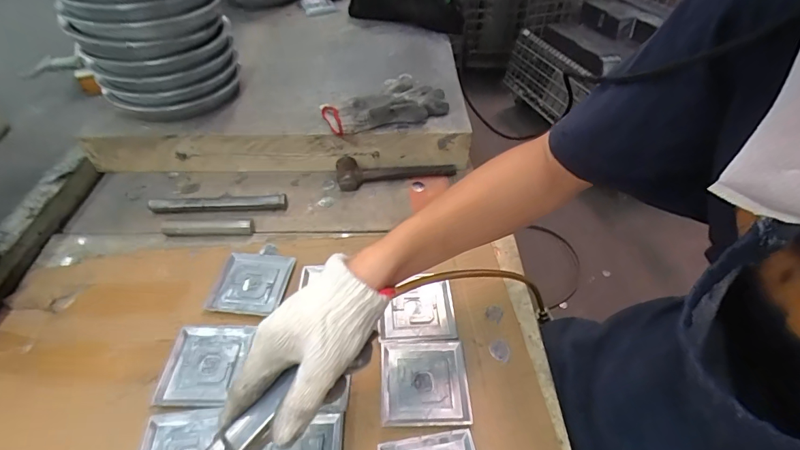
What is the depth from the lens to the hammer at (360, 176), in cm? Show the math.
Edge pixels: (336, 173), (456, 173)
Actual span parallel to the image plane ≈ 19.3 cm
Span in pixels = 456 - 336 = 120 px
Focal length ≈ 420 px
Distance = focal length · actual span / span in pixels = 420 · 19.3 / 120 = 67.5 cm
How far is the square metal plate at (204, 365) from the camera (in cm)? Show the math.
Edge pixels: (153, 404), (255, 327)
Actual span parallel to the image plane ≈ 13.9 cm
Span in pixels = √((255 - 153)² + (404 - 327)²) = 128 px
Distance = focal length · actual span / span in pixels = 420 · 13.9 / 128 = 45.6 cm
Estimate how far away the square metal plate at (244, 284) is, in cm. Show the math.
Edge pixels: (205, 307), (295, 258)
Actual span parallel to the image plane ≈ 12.9 cm
Span in pixels = √((295 - 205)² + (307 - 258)²) = 102 px
Distance = focal length · actual span / span in pixels = 420 · 12.9 / 102 = 53.1 cm
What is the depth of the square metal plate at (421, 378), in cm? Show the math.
Edge pixels: (381, 383), (467, 383)
Actual span parallel to the image plane ≈ 9.1 cm
Span in pixels = 467 - 381 = 86 px
Distance = focal length · actual span / span in pixels = 420 · 9.1 / 86 = 44.4 cm
